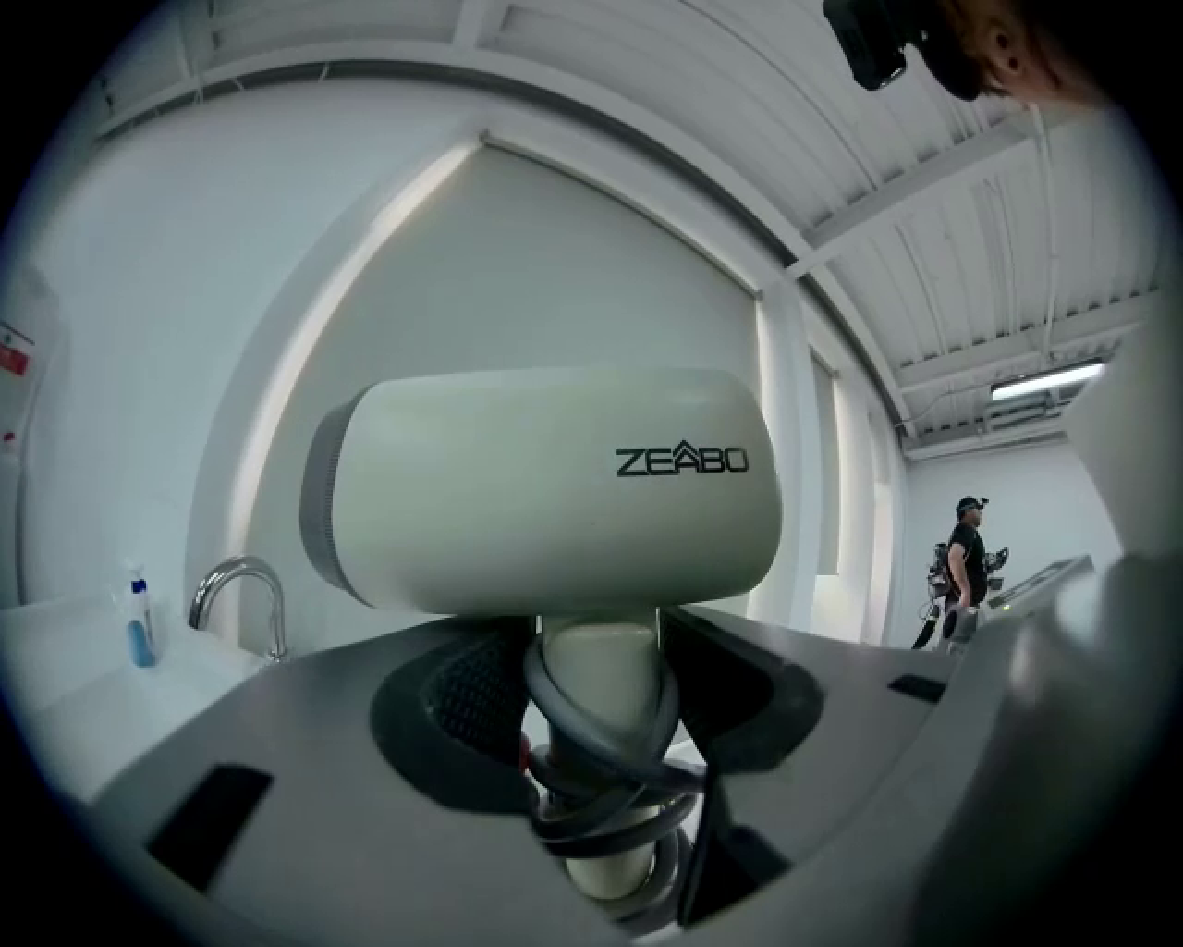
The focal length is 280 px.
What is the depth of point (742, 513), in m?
0.063
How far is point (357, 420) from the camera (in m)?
0.061
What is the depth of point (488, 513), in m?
0.059
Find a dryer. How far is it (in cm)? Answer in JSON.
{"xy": [555, 491], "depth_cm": 6.0}
